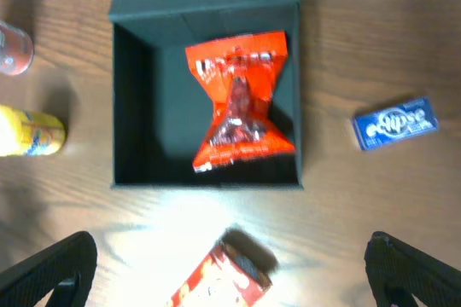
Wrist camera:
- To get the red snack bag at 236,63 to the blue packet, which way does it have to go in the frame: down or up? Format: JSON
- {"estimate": "down"}
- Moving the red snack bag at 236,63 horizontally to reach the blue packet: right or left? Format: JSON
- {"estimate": "right"}
